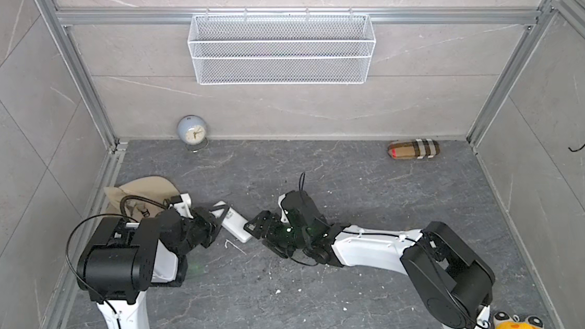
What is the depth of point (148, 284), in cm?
58.5
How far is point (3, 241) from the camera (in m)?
0.791
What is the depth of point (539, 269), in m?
0.999
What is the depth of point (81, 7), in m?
0.925
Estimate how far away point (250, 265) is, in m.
0.953
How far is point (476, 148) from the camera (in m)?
1.271
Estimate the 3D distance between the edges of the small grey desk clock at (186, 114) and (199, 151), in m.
0.125
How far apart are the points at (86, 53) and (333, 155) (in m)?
0.762
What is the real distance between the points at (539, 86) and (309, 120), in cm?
61.8
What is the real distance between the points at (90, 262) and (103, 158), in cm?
77.9
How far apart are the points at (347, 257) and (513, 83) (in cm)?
78.1
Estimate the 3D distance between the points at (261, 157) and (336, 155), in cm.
23.6
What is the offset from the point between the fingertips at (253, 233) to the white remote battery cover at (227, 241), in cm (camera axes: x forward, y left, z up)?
5.7, 7.2, -3.0
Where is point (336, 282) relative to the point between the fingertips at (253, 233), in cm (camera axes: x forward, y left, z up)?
-0.9, -20.4, -11.7
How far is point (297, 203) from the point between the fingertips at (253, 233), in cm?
23.7
